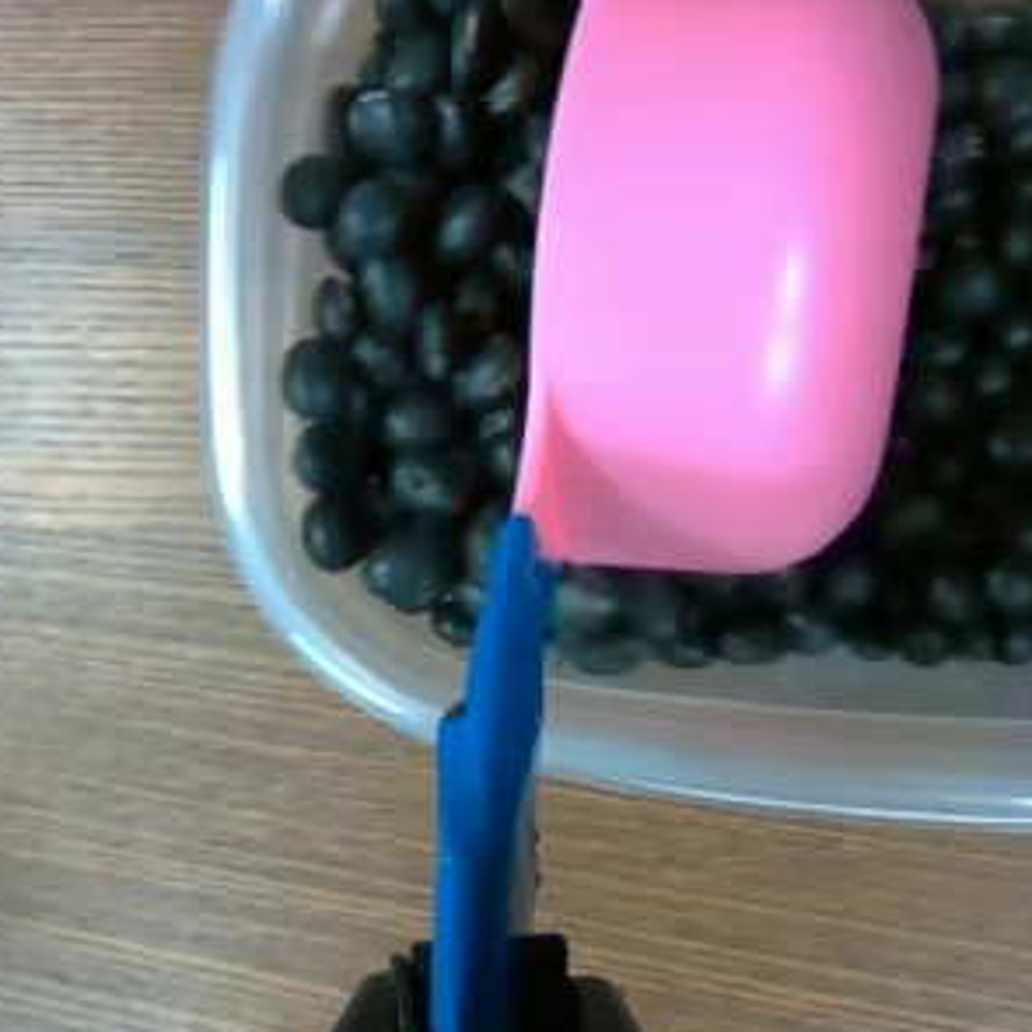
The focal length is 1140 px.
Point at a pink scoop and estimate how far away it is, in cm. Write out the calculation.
Pixel: (743, 113)
Opposite edges: (540, 251), (908, 297)
Size in pixels = √((908 − 540)² + (297 − 251)²) = 371 px
True size ≈ 4.0 cm
Depth = focal length × true size ÷ size in pixels = 1140 × 4.0 ÷ 371 = 12.3 cm
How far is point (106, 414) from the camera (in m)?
0.222
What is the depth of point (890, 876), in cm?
20.3
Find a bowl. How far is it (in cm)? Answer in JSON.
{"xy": [914, 729], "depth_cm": 13.5}
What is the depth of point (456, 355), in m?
0.139
